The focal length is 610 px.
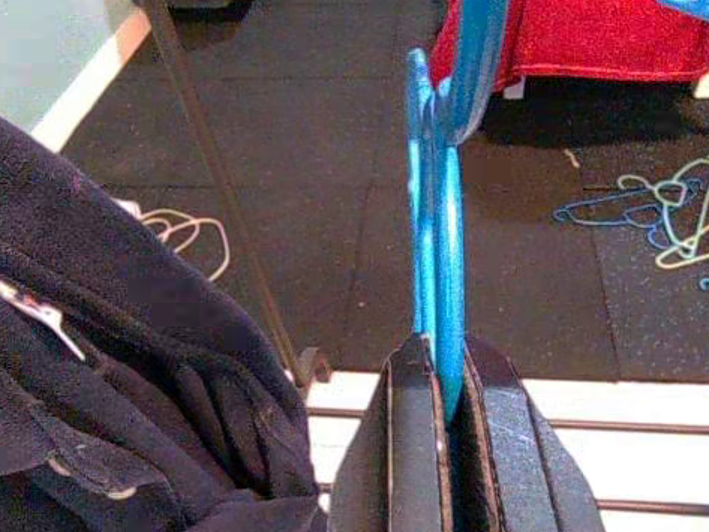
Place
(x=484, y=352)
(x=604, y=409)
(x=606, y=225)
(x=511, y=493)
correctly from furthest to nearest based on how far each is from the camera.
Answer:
(x=606, y=225) → (x=604, y=409) → (x=484, y=352) → (x=511, y=493)

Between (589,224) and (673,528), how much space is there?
0.607 m

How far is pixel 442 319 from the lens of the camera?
0.281 feet

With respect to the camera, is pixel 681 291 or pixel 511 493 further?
pixel 681 291

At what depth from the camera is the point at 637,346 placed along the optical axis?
102.2cm

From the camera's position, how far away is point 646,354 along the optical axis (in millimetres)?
1011

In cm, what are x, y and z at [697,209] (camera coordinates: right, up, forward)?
(71.5, 11.9, 122.3)

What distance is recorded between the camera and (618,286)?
3.644ft

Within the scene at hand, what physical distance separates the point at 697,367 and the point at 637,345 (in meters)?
0.100

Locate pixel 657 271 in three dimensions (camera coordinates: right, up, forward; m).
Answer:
(0.578, -0.011, 1.126)

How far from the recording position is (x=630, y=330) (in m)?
1.046

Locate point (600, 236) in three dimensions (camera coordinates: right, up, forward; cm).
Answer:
(49.6, 6.1, 120.1)

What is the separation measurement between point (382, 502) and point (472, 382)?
0.022 m

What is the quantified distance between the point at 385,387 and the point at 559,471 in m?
0.025

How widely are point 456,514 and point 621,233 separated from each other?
124.6cm

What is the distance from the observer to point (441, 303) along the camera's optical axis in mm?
86

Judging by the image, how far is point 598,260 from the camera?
1.160m

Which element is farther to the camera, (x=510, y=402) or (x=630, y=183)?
(x=630, y=183)

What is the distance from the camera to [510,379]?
0.281 feet

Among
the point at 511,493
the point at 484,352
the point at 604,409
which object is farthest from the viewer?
the point at 604,409

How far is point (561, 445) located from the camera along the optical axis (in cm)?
7.7

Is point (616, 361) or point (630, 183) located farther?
point (630, 183)

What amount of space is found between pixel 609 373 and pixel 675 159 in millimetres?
615
